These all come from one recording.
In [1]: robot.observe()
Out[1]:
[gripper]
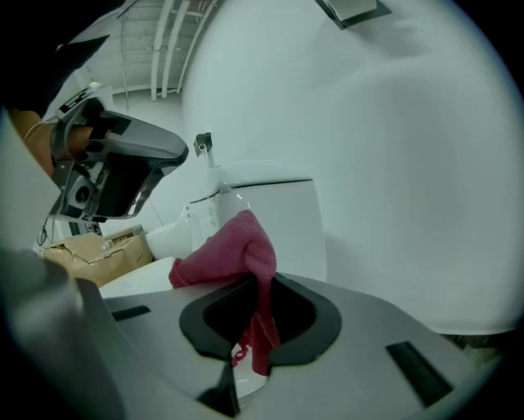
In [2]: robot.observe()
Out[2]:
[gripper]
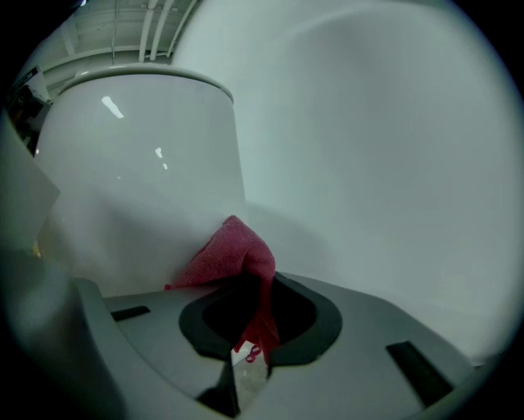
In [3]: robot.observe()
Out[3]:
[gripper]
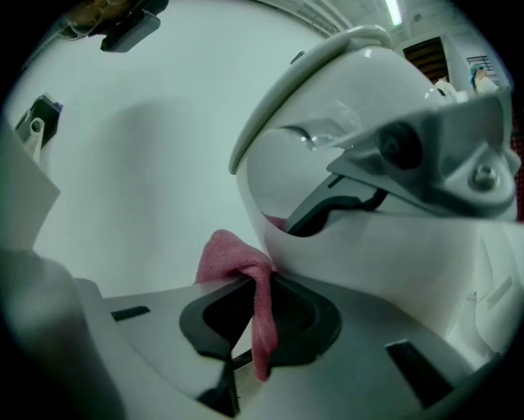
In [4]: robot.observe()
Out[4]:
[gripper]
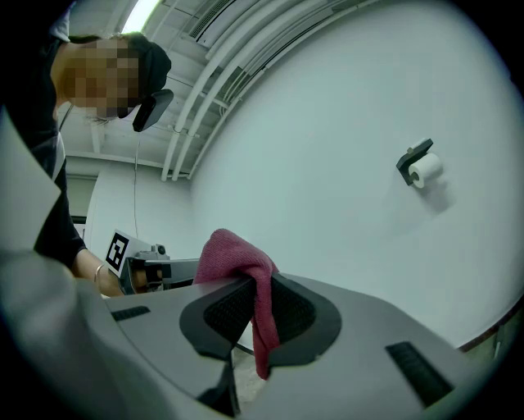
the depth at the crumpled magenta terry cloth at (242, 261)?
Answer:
That's 9.6 cm.
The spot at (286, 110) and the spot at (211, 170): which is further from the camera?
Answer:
The spot at (211, 170) is further.
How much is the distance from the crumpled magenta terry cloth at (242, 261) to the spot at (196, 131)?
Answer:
Roughly 219.0 cm.
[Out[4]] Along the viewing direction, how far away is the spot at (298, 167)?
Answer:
The depth is 67.0 cm.
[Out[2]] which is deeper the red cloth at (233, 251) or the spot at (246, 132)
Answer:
The spot at (246, 132) is the more distant one.
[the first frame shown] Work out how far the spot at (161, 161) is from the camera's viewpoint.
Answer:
It's about 9.0 cm away.
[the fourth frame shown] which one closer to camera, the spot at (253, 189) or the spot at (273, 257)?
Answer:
The spot at (273, 257) is nearer the lens.
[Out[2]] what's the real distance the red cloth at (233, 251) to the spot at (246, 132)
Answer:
30.2 cm
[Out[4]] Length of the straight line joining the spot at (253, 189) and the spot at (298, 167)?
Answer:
37.2 cm
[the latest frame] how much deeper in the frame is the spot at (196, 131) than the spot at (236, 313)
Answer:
It's 150.6 cm deeper.
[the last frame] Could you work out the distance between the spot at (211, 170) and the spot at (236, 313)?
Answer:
The distance is about 162.7 cm.
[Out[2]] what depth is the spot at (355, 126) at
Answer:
13.4 cm.
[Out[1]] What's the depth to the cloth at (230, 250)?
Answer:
About 9.5 cm.
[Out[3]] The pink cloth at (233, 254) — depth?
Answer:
It's 9.9 cm away.
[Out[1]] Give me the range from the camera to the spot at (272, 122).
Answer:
40.2 cm from the camera.
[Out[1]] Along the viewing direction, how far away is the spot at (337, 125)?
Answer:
The spot at (337, 125) sits about 25.4 cm away.
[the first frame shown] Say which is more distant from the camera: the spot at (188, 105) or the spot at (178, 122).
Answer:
The spot at (178, 122), I'd say.
